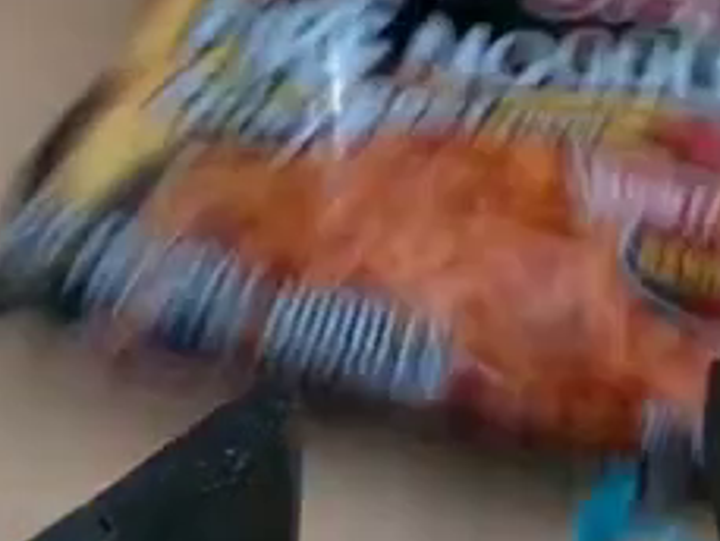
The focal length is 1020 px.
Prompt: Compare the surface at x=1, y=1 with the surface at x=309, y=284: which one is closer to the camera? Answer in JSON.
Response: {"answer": "surface at x=309, y=284"}

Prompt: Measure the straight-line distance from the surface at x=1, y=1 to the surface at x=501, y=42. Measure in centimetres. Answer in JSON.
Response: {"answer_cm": 10.4}

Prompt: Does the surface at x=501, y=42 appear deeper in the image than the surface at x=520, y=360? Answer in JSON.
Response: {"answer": true}

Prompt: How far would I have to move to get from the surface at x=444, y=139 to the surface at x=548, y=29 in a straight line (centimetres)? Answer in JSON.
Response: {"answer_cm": 3.2}

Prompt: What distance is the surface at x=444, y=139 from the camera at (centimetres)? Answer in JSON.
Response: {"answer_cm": 16.2}

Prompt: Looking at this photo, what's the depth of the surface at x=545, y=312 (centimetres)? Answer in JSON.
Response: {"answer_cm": 14.8}

